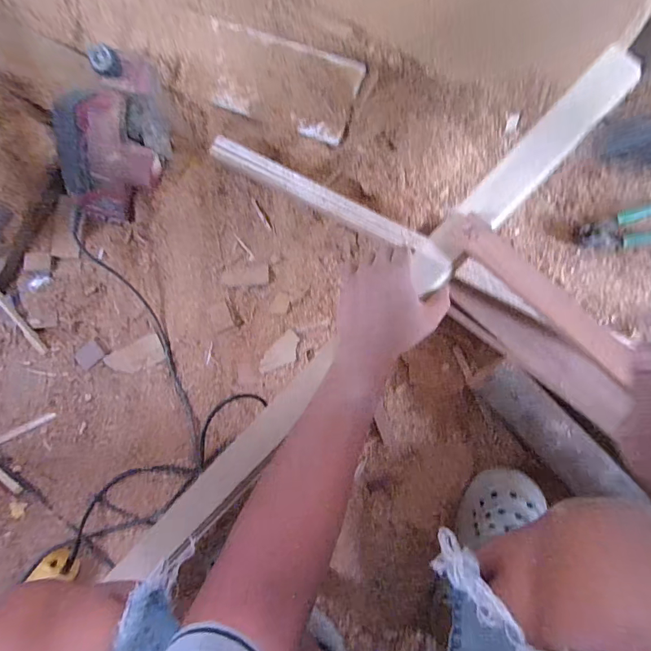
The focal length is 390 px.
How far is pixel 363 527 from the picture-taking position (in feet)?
2.065

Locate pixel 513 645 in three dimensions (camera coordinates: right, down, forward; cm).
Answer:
(10.2, 17.4, 21.3)

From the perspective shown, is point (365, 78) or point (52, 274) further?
point (52, 274)

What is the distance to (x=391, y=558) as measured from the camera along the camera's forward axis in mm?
617

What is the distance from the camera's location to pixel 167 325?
684 mm

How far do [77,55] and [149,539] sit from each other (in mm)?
795

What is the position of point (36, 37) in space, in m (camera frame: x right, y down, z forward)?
(-0.517, -0.516, 0.702)

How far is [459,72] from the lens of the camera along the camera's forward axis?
2.008ft

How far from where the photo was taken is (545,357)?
0.561 meters

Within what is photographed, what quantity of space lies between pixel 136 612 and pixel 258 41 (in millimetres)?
775

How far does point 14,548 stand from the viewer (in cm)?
71.4

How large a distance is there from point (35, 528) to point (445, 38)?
1090mm

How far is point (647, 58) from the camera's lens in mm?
573

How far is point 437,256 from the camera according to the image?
45.5 cm

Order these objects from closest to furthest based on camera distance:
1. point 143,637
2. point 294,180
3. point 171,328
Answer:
point 143,637
point 294,180
point 171,328

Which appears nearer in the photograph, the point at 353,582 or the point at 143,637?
the point at 143,637

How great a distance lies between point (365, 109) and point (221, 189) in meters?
0.272

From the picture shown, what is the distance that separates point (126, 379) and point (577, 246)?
777 mm

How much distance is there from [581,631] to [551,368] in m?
0.415

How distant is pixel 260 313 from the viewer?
2.125ft

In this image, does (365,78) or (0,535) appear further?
(0,535)

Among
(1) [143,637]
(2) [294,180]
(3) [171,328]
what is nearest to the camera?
(1) [143,637]

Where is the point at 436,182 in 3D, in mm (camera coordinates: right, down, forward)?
(176, -227, 623)
